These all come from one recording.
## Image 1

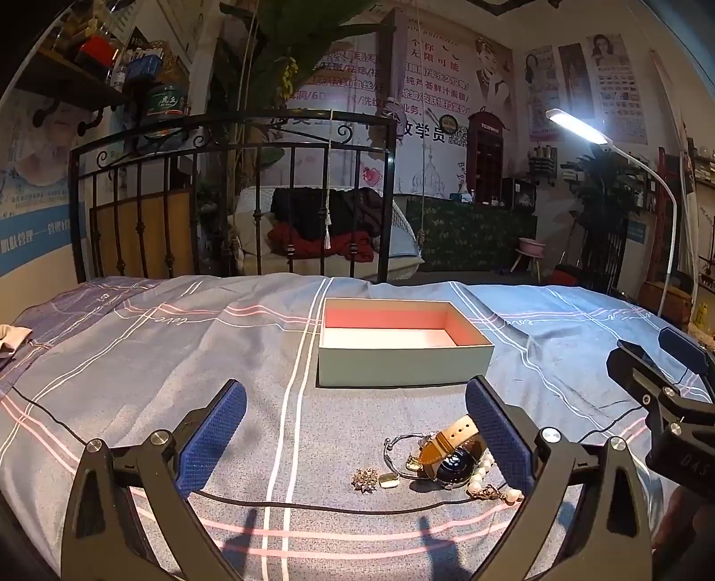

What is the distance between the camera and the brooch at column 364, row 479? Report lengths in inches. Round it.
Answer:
~7 in
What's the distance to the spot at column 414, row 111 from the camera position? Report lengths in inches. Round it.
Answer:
~96 in
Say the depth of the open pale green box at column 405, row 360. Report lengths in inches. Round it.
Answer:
~11 in
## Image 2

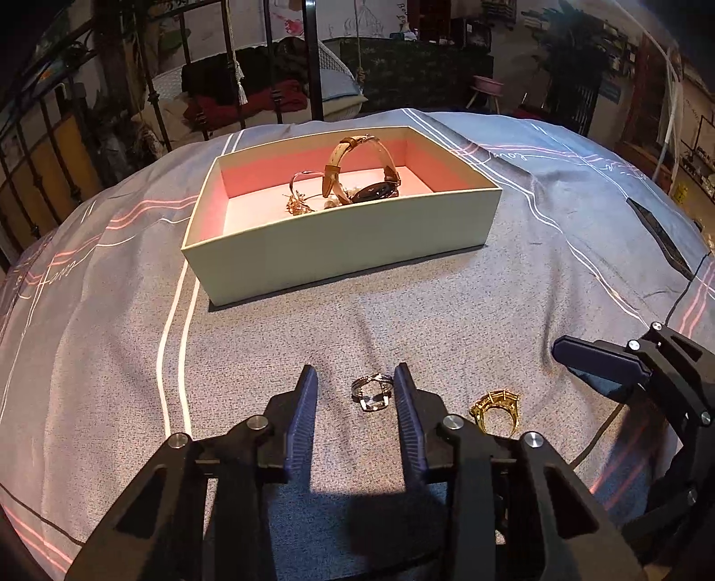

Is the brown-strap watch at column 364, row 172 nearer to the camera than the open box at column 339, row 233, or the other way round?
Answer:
the open box
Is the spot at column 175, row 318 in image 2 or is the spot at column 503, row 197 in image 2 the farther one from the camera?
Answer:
the spot at column 503, row 197 in image 2
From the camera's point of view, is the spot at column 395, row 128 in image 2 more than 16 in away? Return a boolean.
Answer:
false
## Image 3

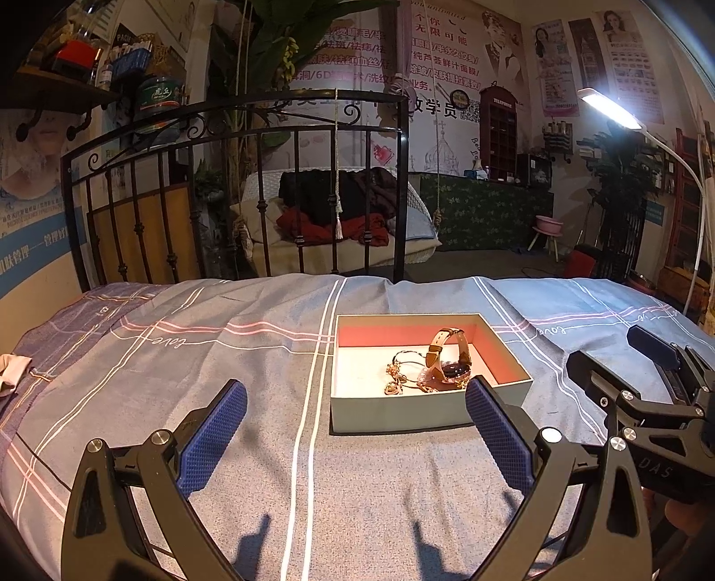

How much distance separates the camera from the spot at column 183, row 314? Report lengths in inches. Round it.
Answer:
~16 in
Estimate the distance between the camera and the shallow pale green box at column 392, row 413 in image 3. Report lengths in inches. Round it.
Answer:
~9 in
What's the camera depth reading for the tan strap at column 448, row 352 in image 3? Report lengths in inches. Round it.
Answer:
~14 in
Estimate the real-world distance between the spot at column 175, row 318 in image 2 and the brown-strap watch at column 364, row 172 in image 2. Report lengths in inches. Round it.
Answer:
~9 in
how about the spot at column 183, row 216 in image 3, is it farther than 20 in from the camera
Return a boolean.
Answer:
true
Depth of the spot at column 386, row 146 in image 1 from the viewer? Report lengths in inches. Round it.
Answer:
~35 in
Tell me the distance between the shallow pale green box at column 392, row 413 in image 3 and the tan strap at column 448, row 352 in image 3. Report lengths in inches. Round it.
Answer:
~6 in
